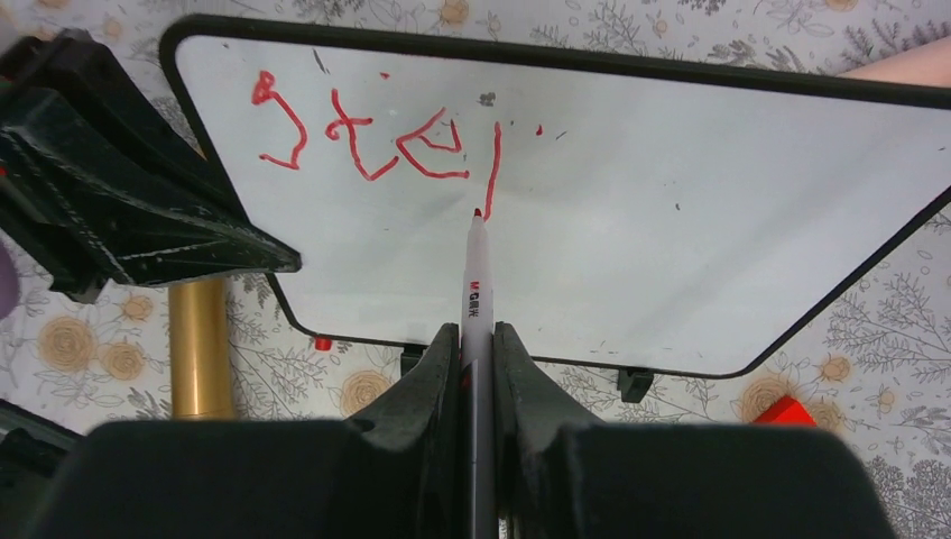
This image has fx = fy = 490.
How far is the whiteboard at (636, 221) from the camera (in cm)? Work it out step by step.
True span ≈ 28.9 cm
Edges: (231, 180), (879, 247)
Span in the image = sqrt((879 - 231)^2 + (247 - 180)^2) = 651 px
Distance = focal length * true span / span in the image = 490 * 28.9 / 651 = 21.8 cm
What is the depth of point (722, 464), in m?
0.03
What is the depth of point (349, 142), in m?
0.19
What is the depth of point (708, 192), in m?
0.20
